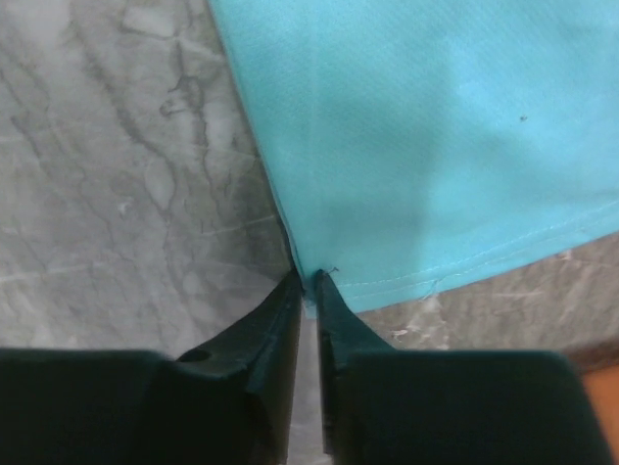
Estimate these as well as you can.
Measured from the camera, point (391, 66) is 0.112 m away.
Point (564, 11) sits 0.113 m from the camera.
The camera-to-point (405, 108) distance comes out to 0.120 m.
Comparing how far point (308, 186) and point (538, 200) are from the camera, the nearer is point (308, 186).
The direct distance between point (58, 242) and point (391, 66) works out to 0.111 m.
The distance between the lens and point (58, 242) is 0.122 m.
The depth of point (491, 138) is 0.130 m.
